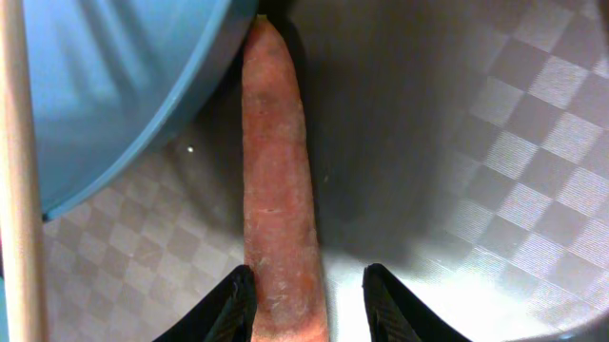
- how much sideways and how much vertical for the gripper to target the light blue cup at pixel (131, 57)
In mm, please.
- 64 millimeters left, then 60 millimeters up.
- how far forward along the approach axis is the light blue cup at pixel (131, 57) relative to the finger tips
In mm, please.
- Approximately 50 millimeters.
